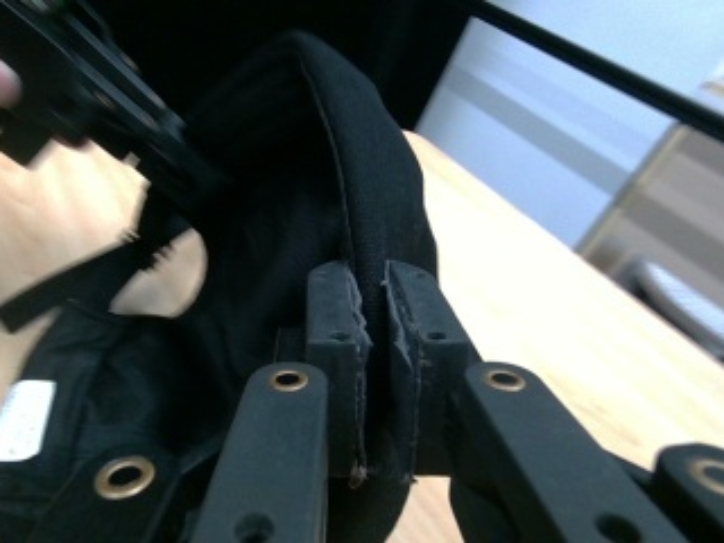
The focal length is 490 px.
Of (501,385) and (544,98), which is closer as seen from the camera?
(501,385)

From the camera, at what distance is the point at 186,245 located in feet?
1.044

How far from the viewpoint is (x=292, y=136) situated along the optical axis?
0.186m

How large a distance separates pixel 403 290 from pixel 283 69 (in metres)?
0.110

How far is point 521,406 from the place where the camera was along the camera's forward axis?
2.59 inches

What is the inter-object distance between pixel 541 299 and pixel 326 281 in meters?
0.364

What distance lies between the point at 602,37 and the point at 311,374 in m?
1.407

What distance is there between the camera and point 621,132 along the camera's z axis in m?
1.301

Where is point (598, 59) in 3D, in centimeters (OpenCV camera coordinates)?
(48.8, -44.0, 105.8)

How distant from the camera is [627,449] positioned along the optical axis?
323mm

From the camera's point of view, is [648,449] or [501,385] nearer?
[501,385]

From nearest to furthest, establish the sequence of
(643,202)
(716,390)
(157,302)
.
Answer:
(157,302) < (716,390) < (643,202)

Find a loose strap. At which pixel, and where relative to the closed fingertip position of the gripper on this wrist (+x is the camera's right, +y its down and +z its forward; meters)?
[71,290], offset (-0.135, 0.003, 0.105)

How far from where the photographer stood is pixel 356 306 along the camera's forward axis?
0.096m

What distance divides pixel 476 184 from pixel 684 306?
4.558 feet

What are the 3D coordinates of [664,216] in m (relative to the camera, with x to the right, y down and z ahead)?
(0.766, -0.142, 1.313)

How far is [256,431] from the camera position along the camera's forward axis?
0.059m

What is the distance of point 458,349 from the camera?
8.0 centimetres
